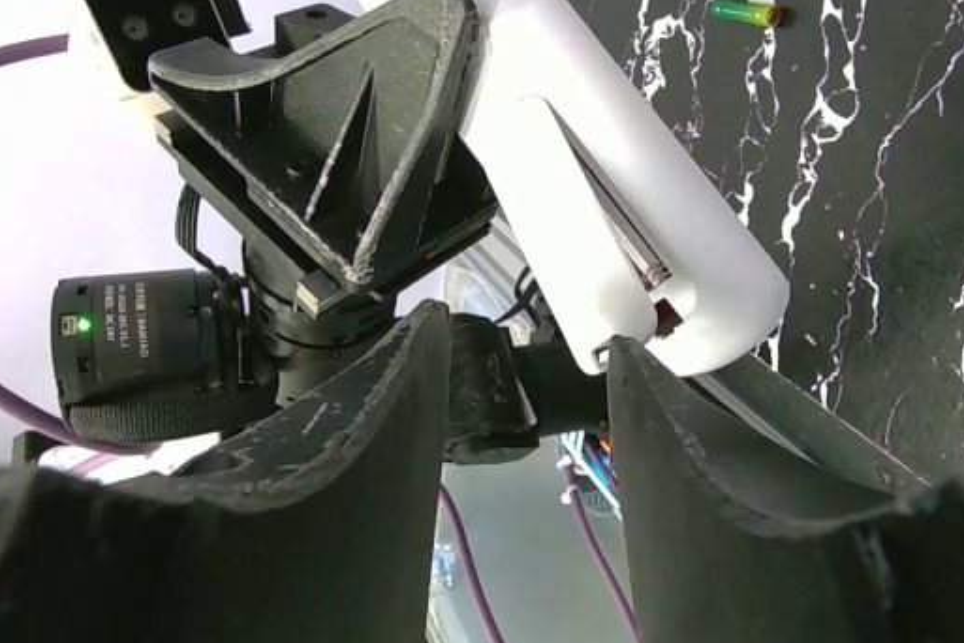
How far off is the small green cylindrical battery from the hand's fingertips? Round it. Something like 28 centimeters.
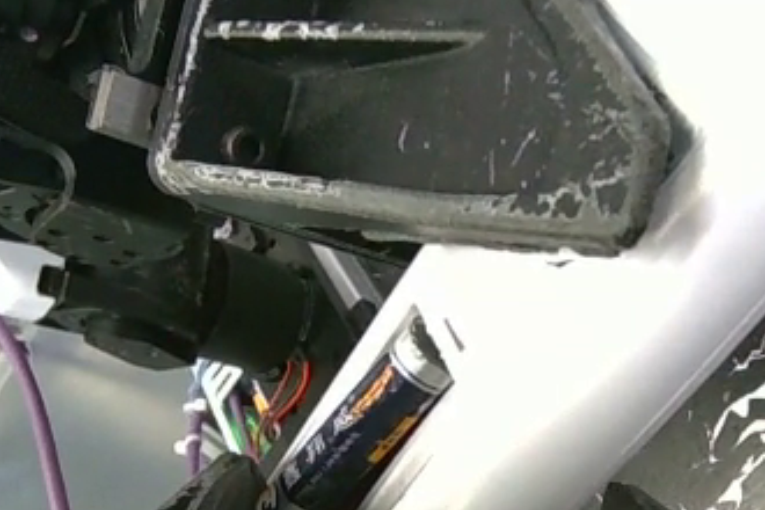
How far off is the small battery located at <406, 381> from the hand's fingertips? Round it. Something like 3 centimeters.
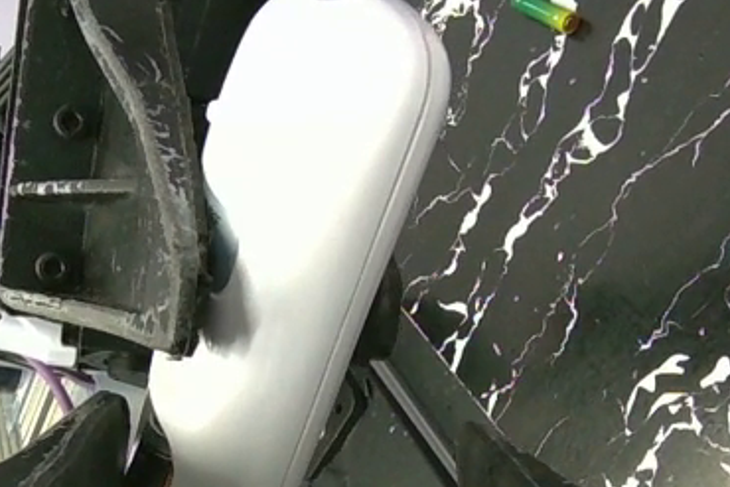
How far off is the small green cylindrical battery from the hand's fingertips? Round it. Something like 32 centimeters.
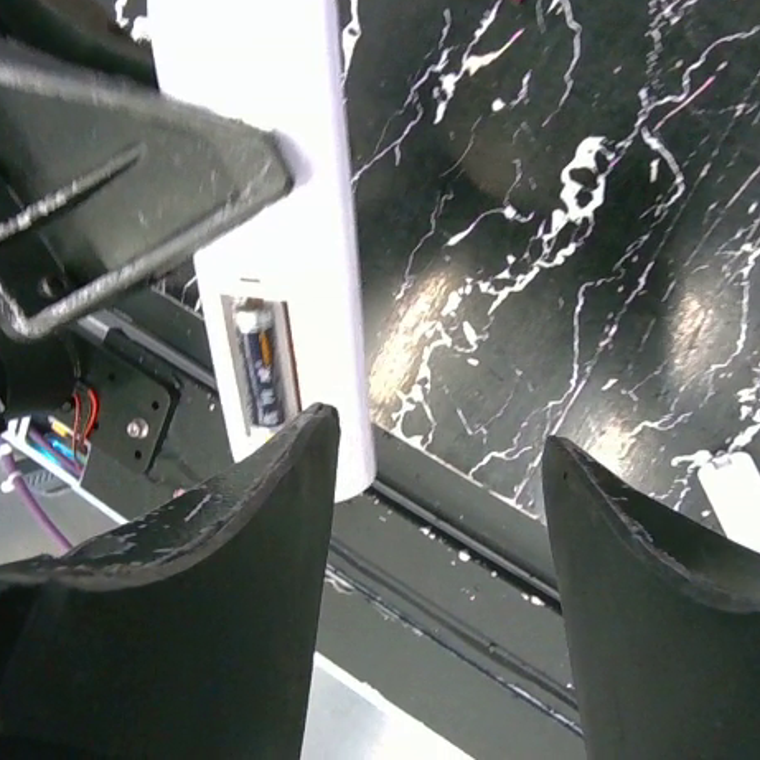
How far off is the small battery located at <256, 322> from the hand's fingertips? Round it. Something like 6 centimeters.
